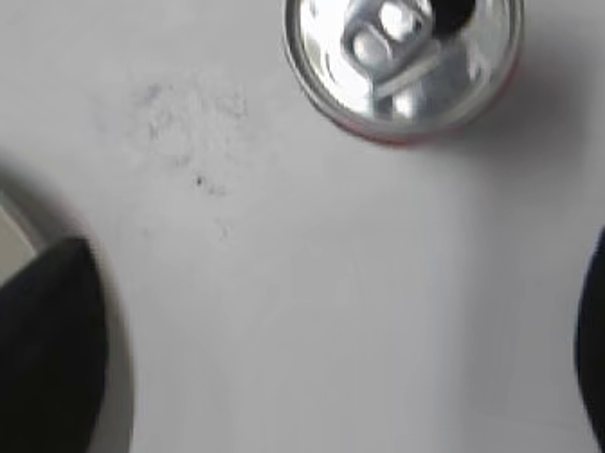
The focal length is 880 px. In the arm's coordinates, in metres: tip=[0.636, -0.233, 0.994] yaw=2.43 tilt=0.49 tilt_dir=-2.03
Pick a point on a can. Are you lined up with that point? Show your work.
Can: pixel (404, 6)
Spot straight below the gripper: (409, 213)
Gap right in the image ≈ 0.006 m
Gap up in the image ≈ 0.053 m
Image right, in the arm's axes = (cos(yaw), sin(yaw)) = (cos(2.43), sin(2.43)) = (-0.757, 0.653)
Image up, in the arm's axes = (-sin(yaw), cos(yaw)) = (-0.653, -0.757)
Move = gap right × image right + gap up × image up = 0.006 × (-0.757, 0.653) + 0.053 × (-0.653, -0.757) = (-0.039, -0.036) m
Target = tip + move = (0.636, -0.233) + (-0.039, -0.036) = (0.597, -0.269) m
Distance to move = √((-0.039)² + (-0.036)²) = 0.053 m
Lined up (within 0.02 m)? 0.053 ≥ 0.02, so no
